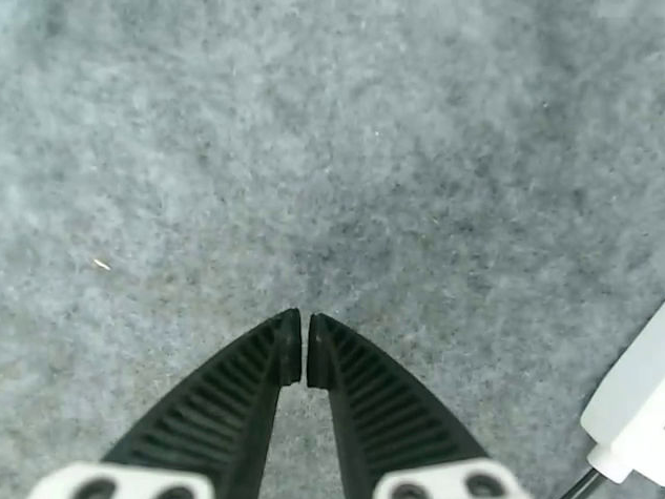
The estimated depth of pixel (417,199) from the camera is 135 millimeters.
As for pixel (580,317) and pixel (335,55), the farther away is pixel (580,317).
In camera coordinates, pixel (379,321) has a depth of 142 millimeters.
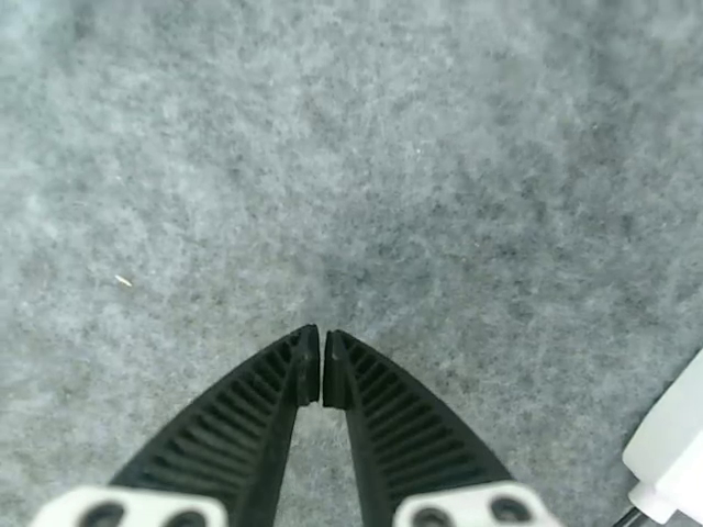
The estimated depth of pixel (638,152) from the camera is 133 millimeters.
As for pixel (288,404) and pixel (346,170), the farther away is pixel (346,170).
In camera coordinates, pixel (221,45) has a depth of 120 millimeters.
